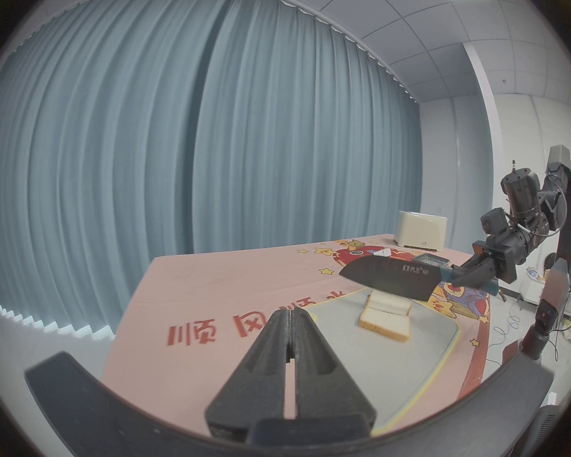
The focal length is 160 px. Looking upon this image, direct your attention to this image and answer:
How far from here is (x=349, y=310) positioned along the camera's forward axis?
245 millimetres

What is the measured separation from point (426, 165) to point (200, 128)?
3.160 m

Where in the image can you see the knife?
(394,276)

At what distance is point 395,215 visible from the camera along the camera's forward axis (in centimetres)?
188.0

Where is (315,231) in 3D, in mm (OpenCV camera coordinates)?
(244, 22, 1322)

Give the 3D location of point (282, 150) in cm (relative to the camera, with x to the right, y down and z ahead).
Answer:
(-1.7, -53.5, 105.8)

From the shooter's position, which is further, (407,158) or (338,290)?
(407,158)

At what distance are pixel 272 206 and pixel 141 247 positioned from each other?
0.839 metres

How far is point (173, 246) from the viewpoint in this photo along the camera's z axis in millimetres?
799

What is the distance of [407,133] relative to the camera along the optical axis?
5.916ft

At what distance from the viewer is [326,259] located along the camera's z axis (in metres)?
0.486

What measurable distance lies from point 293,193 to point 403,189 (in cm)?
176.9

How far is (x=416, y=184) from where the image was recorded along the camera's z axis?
6.992 feet

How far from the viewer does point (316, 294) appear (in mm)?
296

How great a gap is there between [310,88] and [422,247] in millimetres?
1318

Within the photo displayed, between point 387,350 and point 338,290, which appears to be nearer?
point 387,350

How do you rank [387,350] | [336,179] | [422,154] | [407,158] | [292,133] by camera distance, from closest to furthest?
[387,350]
[292,133]
[336,179]
[407,158]
[422,154]

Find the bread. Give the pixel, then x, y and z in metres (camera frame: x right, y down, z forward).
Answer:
(386, 314), at (0.153, 0.132, 0.210)

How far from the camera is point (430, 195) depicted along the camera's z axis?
2.128 m
